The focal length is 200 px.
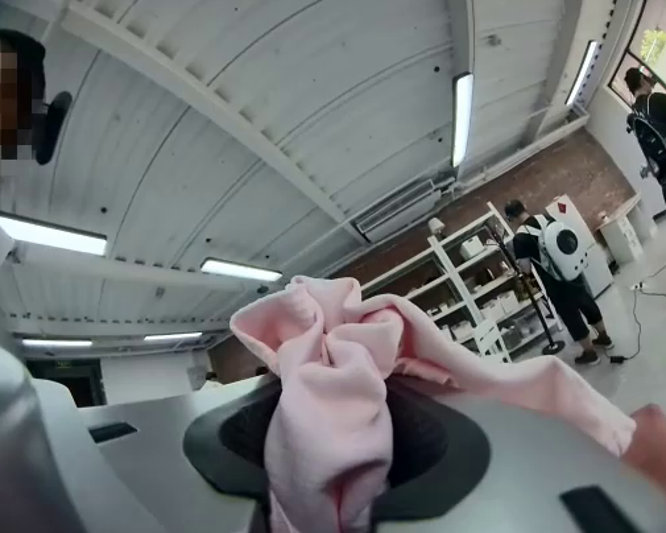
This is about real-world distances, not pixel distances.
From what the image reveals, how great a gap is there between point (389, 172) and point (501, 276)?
2.207 metres

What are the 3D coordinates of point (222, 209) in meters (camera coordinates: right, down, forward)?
(-1.223, -0.641, 2.020)

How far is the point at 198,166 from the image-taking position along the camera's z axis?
58.49 inches

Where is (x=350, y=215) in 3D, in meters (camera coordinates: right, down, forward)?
(0.271, -0.809, 3.121)

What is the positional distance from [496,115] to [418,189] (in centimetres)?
176.1

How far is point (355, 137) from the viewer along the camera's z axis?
1915mm

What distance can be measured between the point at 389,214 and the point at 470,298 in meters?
1.729

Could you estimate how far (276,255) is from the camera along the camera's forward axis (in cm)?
333.9

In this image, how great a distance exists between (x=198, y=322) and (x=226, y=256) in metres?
2.667

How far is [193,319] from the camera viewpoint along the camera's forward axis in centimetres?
408.0

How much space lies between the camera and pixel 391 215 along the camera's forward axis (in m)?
3.054

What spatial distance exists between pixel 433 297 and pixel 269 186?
9.796 ft

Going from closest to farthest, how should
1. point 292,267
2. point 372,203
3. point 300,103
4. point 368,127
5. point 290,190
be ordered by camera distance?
point 300,103, point 368,127, point 290,190, point 372,203, point 292,267

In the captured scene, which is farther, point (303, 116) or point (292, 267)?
point (292, 267)

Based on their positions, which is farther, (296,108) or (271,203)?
(271,203)

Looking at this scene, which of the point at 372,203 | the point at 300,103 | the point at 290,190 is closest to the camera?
the point at 300,103

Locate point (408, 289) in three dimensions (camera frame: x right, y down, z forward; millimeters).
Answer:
(1336, 406, 3392)

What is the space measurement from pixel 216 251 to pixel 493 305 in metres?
3.870

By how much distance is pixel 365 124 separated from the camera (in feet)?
5.920

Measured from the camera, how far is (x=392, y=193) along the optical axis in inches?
108.92

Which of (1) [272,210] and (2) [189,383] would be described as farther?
(2) [189,383]

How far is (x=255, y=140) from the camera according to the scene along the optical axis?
1.383 metres

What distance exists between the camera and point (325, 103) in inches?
57.85
